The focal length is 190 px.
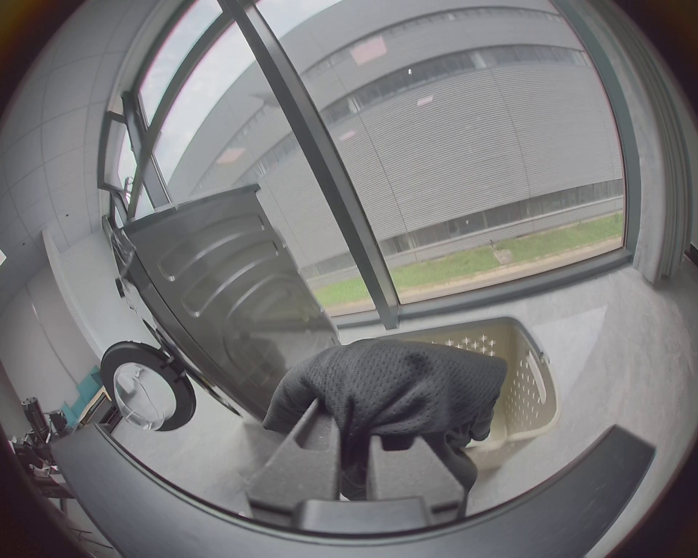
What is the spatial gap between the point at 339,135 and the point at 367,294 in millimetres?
820

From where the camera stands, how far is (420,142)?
2.070ft

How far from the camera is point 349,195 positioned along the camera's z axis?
754 mm

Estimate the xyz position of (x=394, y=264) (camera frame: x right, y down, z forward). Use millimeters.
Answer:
(237, -69, 943)

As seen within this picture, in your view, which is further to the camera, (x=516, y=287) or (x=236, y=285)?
(x=516, y=287)

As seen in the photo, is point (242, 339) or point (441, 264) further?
point (441, 264)

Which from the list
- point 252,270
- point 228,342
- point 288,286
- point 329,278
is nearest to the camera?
point 228,342

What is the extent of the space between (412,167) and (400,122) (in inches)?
7.61

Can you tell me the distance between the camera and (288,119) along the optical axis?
56.8 centimetres

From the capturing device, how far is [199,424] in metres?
0.791

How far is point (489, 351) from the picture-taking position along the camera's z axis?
369mm

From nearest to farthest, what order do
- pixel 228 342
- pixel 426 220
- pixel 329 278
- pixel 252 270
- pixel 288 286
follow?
pixel 228 342 < pixel 252 270 < pixel 288 286 < pixel 426 220 < pixel 329 278

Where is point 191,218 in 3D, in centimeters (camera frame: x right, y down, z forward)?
(-33.7, -12.8, 32.3)

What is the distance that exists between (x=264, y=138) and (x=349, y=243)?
0.677 meters

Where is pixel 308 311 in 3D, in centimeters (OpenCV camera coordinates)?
(-12.8, 10.6, 58.9)

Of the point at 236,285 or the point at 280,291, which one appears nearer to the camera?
the point at 236,285

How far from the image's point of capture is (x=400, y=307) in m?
1.012

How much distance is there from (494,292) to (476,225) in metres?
0.340

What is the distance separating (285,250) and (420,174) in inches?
24.43

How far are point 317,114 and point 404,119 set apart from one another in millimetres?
368

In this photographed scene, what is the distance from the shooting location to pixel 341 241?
926 mm

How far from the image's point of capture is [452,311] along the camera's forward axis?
2.846 ft

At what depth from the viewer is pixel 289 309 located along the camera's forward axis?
20.62 inches
